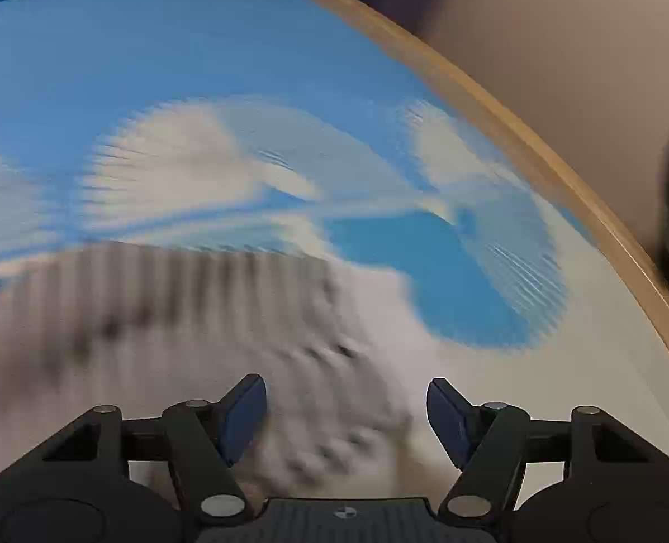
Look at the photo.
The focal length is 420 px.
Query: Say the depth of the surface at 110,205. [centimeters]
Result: 22.5 centimeters.
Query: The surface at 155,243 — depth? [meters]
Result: 0.219 meters.
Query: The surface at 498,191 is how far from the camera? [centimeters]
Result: 40.4 centimeters.
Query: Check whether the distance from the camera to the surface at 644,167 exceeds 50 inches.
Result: No.
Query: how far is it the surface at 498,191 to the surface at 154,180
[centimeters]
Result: 32.6 centimeters.
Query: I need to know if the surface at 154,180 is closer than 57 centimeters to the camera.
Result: Yes.
